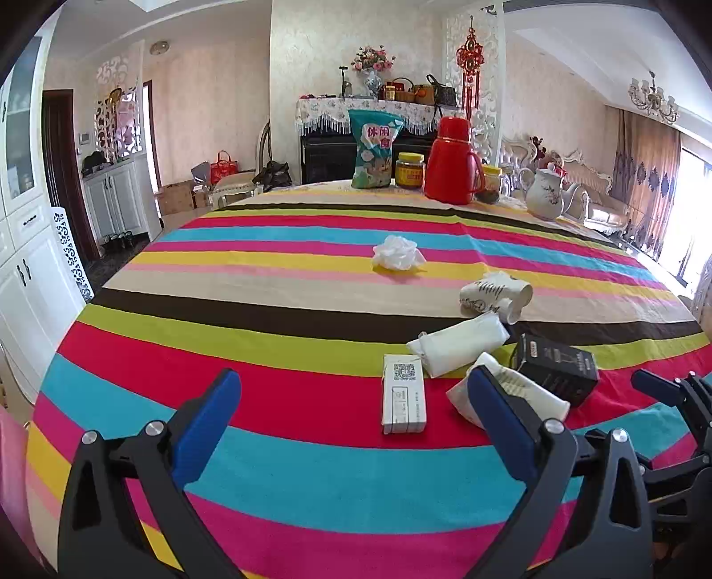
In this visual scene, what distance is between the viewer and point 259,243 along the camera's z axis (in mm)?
437

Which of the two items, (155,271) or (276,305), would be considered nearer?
(276,305)

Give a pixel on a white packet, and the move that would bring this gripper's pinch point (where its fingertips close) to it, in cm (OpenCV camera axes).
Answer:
[459, 343], offset (9.1, 0.9, 9.4)

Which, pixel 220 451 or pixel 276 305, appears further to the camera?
pixel 276 305

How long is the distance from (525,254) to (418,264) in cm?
23.4

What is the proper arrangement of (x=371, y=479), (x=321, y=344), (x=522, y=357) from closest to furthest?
1. (x=371, y=479)
2. (x=522, y=357)
3. (x=321, y=344)

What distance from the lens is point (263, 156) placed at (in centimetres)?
237.8

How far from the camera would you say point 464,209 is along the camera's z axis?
612mm

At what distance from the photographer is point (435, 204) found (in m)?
0.636

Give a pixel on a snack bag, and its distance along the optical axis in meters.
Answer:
[374,148], 0.669 meters

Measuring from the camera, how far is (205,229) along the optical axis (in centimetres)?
49.9

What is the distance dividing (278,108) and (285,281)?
2472mm

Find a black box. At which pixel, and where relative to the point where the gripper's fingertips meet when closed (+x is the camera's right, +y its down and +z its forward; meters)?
(554, 369), offset (0.162, 0.027, 0.043)

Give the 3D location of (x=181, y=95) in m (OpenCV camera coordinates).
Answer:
(-2.408, -2.733, 2.488)

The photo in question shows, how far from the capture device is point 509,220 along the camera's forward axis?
580 millimetres

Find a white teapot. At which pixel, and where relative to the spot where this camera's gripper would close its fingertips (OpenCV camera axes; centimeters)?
[546,195], offset (53.0, -30.3, 46.0)

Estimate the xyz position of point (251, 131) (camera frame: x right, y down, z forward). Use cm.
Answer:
(-141.8, -220.6, 308.8)

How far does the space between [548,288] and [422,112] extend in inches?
94.15

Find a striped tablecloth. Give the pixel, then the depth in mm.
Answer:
[284,472], 151 mm

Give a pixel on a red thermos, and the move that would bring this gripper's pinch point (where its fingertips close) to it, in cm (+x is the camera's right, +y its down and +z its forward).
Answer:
(453, 159), offset (24.7, -37.0, 47.2)

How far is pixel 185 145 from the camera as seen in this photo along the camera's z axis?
9.601 ft

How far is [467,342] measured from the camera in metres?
0.226

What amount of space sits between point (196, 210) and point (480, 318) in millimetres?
3819
